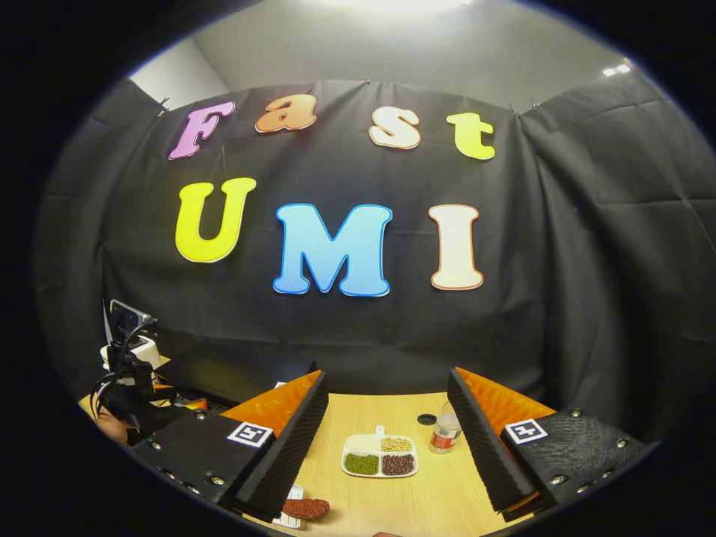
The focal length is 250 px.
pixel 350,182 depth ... 67.3 cm
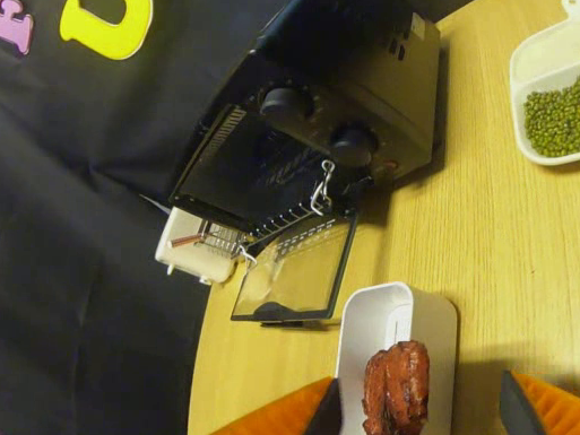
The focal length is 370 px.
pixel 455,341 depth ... 18.7 cm
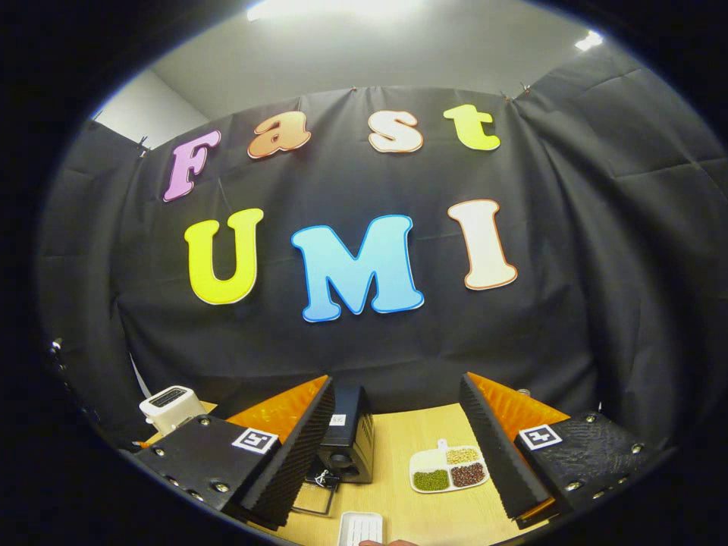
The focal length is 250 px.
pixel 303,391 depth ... 12.1 cm
